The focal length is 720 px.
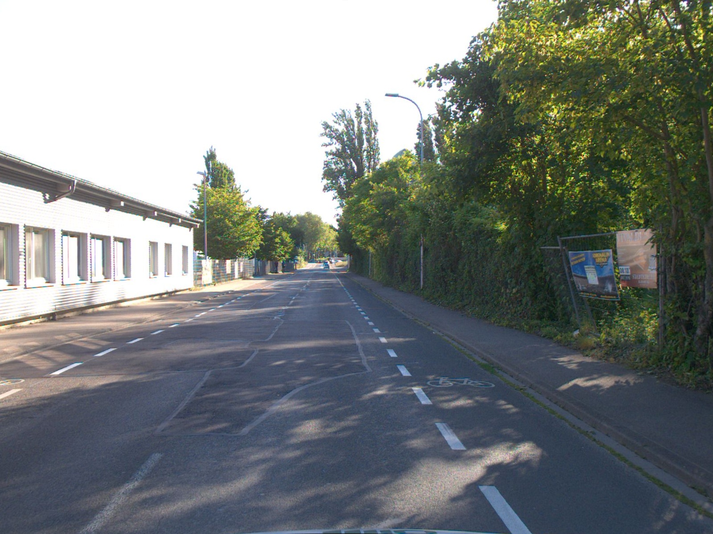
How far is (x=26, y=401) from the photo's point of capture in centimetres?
852

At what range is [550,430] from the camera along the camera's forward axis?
7046 mm

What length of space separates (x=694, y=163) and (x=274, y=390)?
5.76m

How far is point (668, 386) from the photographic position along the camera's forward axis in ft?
29.5

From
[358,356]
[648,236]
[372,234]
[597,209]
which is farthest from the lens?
[372,234]

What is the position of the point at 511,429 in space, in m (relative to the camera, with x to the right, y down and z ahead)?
(1.50, 1.51, 7.03)

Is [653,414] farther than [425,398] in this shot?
No

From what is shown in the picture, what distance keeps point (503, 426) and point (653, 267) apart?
472cm

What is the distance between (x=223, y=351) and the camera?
41.3 ft

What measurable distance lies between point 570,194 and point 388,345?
17.7ft

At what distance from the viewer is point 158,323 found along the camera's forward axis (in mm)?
20586

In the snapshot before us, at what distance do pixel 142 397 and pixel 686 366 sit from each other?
6.62 m

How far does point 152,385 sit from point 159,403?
1391mm

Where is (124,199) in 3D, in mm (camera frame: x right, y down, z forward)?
(-7976, -2229, 24605)

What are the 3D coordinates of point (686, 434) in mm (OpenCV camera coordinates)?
(2951, 1432, 6498)

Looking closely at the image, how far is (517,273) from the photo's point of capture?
17.3 metres

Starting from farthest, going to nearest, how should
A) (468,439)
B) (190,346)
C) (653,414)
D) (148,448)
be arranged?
(190,346) → (653,414) → (468,439) → (148,448)

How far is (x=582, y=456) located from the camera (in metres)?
6.12

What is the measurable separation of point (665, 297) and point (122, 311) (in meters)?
19.7

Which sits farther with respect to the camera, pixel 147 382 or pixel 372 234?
pixel 372 234

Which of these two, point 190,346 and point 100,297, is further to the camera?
point 100,297

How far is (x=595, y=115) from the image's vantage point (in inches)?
382

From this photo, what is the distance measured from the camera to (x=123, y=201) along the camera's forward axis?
24974mm
